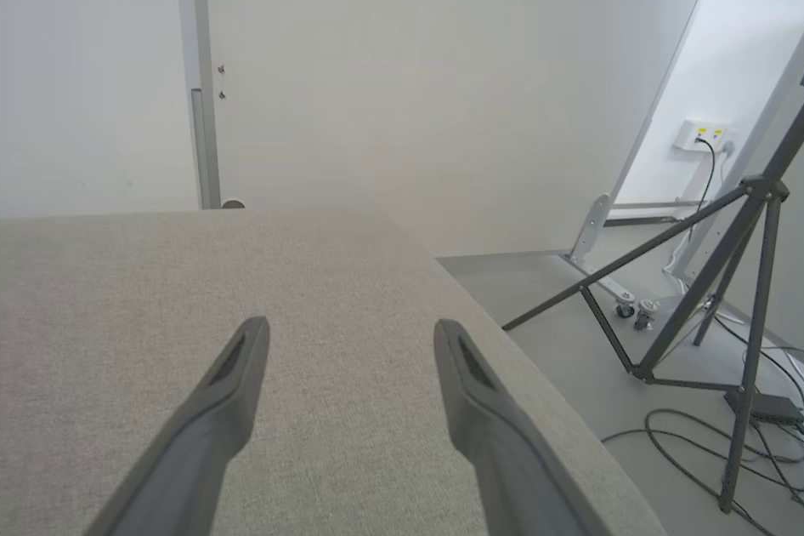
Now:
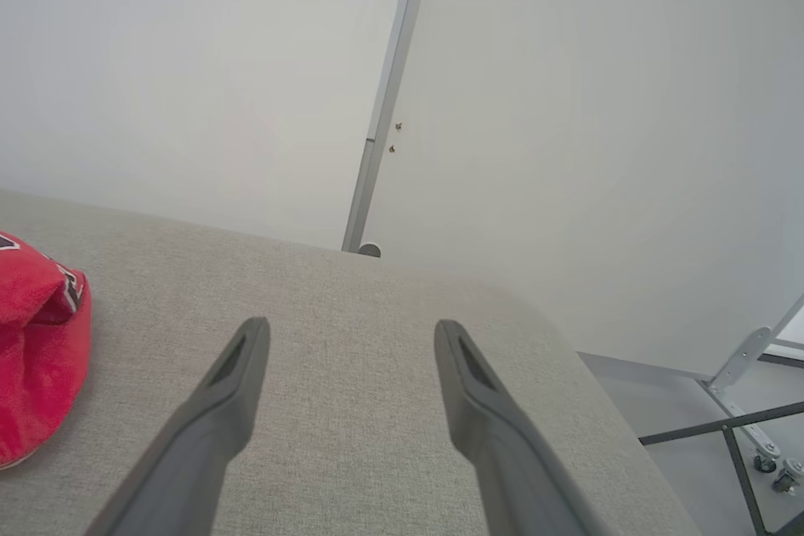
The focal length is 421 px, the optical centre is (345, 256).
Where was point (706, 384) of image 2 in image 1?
[568, 256]
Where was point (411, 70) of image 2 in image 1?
[221, 6]
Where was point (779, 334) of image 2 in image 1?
[617, 199]
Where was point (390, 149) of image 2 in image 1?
[220, 95]
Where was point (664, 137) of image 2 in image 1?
[481, 38]
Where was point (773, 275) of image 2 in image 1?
[599, 148]
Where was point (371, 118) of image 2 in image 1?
[188, 66]
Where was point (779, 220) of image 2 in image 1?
[594, 98]
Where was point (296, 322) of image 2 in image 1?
[117, 289]
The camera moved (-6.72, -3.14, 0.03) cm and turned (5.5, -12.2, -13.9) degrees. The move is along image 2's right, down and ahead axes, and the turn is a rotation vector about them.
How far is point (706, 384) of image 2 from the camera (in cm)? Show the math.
Same point in image 1: (568, 256)
Lens distortion: too large to triangulate
Estimated depth: about 100.2 cm
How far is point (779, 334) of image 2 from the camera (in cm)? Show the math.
Same point in image 1: (617, 199)
Lens distortion: too large to triangulate
Estimated depth: about 91.0 cm
